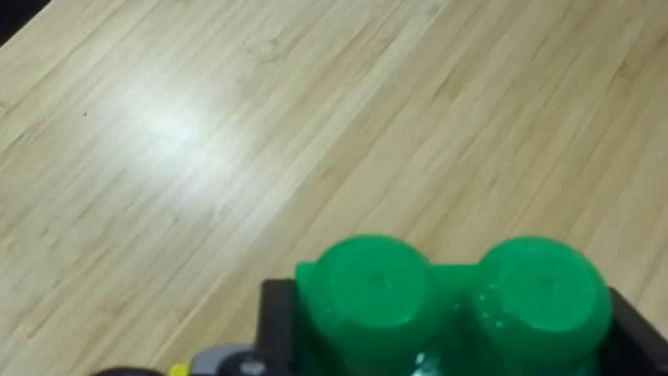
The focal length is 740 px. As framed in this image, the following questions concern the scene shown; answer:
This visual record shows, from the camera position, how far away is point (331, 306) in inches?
5.25

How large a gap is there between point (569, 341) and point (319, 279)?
0.152ft

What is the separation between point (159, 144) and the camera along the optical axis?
0.293 meters

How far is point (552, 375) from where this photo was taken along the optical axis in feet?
0.449

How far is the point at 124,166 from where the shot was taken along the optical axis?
0.288 metres

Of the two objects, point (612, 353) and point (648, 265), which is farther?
point (648, 265)

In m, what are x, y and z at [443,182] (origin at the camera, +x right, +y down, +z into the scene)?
(0.041, -0.002, 0.279)

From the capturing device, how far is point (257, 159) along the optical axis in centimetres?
28.8

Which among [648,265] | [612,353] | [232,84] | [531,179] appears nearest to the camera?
[612,353]

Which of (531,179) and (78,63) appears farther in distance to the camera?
(78,63)

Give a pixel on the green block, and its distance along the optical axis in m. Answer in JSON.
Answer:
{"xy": [452, 343], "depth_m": 0.145}

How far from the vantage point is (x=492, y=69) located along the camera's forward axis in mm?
307

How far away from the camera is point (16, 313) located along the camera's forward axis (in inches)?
10.14

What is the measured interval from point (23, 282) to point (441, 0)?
0.678ft

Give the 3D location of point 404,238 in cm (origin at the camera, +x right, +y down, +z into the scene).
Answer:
(2.6, 1.9, 26.7)

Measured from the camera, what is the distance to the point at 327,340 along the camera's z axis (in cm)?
13.5

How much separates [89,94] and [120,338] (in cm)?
11.1

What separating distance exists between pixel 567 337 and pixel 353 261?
0.041 m
